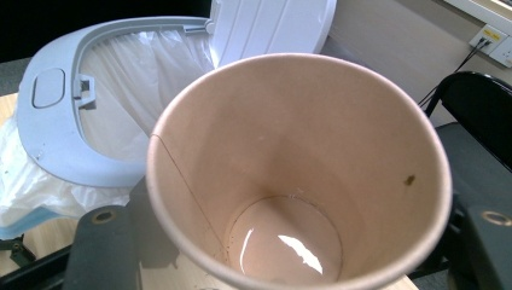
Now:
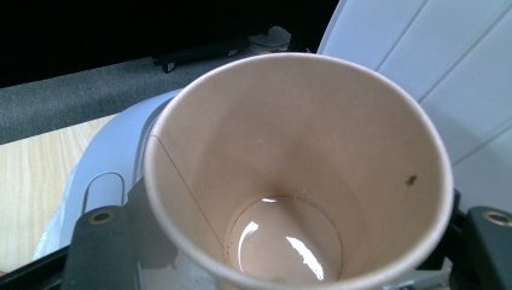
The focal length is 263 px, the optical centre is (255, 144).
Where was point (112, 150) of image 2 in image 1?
[54, 56]
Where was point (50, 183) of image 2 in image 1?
out of view
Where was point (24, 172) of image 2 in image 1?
out of view
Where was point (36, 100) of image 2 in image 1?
out of view
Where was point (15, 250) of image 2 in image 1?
out of view
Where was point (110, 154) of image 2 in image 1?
[53, 58]
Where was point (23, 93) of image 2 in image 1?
out of view
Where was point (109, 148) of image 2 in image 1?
[51, 55]
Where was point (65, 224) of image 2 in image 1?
[21, 98]
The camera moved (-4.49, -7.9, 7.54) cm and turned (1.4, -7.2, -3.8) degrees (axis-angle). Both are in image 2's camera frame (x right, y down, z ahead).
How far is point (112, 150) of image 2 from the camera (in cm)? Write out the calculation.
In image 1: (54, 56)
Lens distortion: small
Without the rotation = (54, 56) rotated by (-1.4, 7.2, 3.8) degrees = (109, 59)
Shift in y = 59 - 150 = -91 px
Pixels from centre = 59 - 144 = -85 px
Depth = (focal length * move down - pixels from centre * move ahead) / shift = (263 * (-7.9) - (-85) * 7.54) / (-91) = (-2077.7 - (-640.9)) / (-91) = -1436.8 / (-91) = 15.8 cm
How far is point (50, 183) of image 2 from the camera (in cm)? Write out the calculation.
In image 1: out of view, so can't triangulate
Depth by eye ~ 40.2 cm
